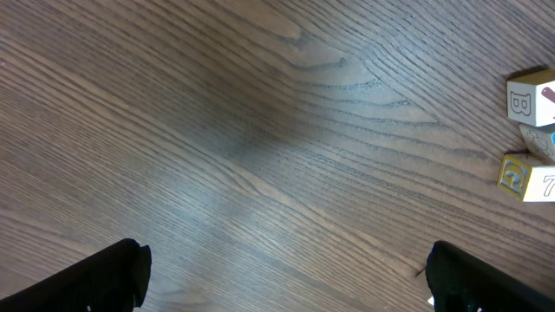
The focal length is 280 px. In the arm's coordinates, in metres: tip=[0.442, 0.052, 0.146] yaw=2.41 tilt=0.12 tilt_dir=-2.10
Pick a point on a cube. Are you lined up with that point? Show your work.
Cube: at (531, 89)
Going straight down, the gripper lands at: (282, 136)
Error right in the image ≈ 0.172 m
Error up in the image ≈ 0.043 m
Image right, in the arm's axes = (cos(yaw), sin(yaw)) = (cos(2.41), sin(2.41)) = (-0.744, 0.668)
Image up, in the arm's axes = (-sin(yaw), cos(yaw)) = (-0.668, -0.744)
Move = error right × image right + error up × image up = 0.172 × (-0.744, 0.668) + 0.043 × (-0.668, -0.744) = (-0.157, 0.083) m
Goal = tip + move = (0.442, 0.052) + (-0.157, 0.083) = (0.285, 0.135) m
Distance to move = √((-0.157)² + 0.083²) = 0.178 m
Lined up (within 0.02 m)? 0.178 ≥ 0.02, so no
